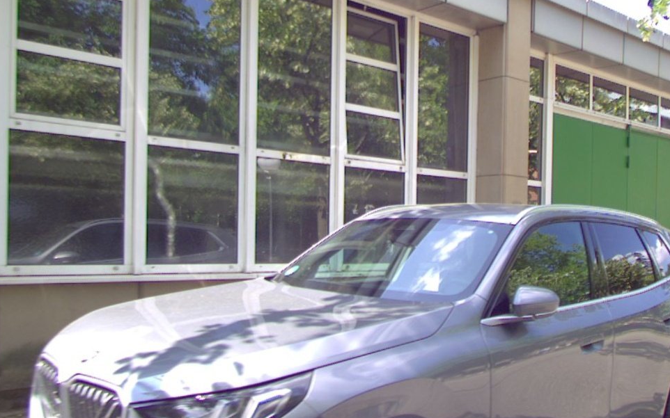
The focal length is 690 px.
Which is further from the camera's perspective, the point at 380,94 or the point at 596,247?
the point at 380,94

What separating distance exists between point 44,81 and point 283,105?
2.55 meters

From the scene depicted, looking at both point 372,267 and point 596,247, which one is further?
point 596,247

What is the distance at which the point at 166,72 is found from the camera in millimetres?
6686

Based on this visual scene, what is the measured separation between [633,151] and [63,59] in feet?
31.3

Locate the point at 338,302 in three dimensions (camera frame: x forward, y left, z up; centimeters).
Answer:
(314, -2, -41)

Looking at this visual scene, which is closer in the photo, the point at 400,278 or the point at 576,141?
the point at 400,278

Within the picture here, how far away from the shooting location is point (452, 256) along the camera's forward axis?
15.3 feet

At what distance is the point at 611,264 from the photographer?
147 inches

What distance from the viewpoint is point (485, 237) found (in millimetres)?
3388

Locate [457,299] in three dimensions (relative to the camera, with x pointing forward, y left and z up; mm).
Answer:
(3062, -550, -389)

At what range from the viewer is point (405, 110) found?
8.56 m

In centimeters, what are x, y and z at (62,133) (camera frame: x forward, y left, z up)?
(594, 230, 61)

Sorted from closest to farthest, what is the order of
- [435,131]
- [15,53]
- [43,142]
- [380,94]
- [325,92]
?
[15,53] < [43,142] < [325,92] < [380,94] < [435,131]

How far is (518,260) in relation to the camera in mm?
3290

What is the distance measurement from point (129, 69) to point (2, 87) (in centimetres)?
110

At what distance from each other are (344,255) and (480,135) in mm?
5674

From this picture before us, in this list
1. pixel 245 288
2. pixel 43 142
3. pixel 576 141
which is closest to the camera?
pixel 245 288

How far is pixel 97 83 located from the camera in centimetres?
649

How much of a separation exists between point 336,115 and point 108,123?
263 cm

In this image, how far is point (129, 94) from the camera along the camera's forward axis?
250 inches

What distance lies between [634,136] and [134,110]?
29.4ft

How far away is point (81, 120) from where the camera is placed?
607 centimetres
